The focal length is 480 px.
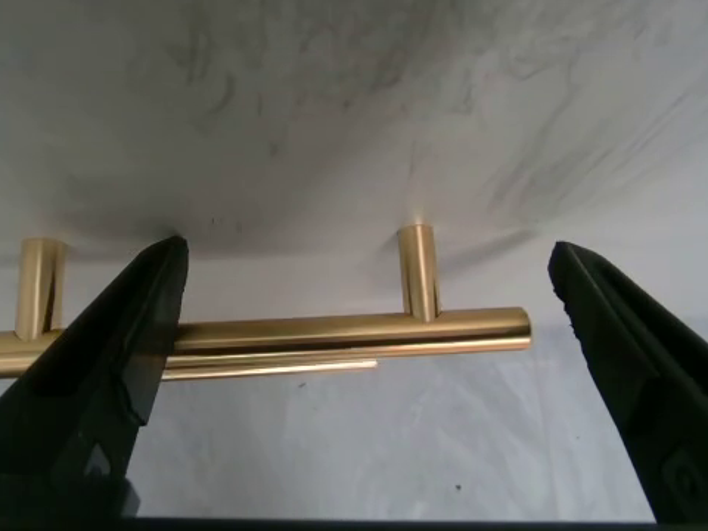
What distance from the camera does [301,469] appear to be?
17.49 inches

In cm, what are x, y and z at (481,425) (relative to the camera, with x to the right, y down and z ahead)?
(12.4, 15.7, 47.4)

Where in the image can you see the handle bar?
[309, 338]

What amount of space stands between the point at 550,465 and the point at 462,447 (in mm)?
91

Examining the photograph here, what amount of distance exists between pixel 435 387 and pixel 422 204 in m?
0.350

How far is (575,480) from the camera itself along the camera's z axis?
47.6cm

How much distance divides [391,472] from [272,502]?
0.114m

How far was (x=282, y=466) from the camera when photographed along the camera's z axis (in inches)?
17.41

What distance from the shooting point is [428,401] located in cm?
47.1

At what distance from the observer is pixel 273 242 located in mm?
180

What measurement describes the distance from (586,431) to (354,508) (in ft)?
0.799

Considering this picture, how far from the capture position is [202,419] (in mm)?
441

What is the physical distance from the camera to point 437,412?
470 millimetres

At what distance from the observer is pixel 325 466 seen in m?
0.447

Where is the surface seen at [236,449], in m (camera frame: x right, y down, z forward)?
(-0.109, 0.170, 0.439)
